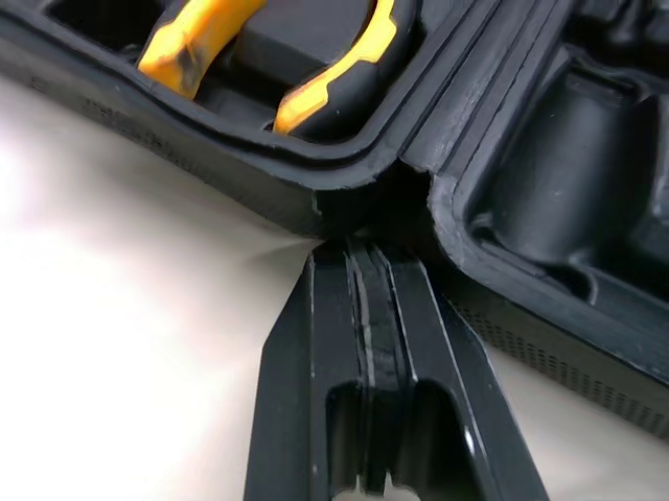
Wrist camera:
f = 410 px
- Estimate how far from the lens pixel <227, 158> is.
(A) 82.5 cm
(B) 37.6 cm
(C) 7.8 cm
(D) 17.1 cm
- (C) 7.8 cm
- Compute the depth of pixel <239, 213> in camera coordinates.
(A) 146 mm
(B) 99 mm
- (B) 99 mm
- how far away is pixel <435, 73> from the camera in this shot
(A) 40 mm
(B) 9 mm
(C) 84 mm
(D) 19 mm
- (C) 84 mm
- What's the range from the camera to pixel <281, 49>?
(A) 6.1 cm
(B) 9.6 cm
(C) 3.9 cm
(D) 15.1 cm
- (B) 9.6 cm
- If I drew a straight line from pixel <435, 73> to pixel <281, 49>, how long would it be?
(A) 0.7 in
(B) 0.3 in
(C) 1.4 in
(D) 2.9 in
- (C) 1.4 in
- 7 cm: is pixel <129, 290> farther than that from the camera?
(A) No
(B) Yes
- (B) Yes
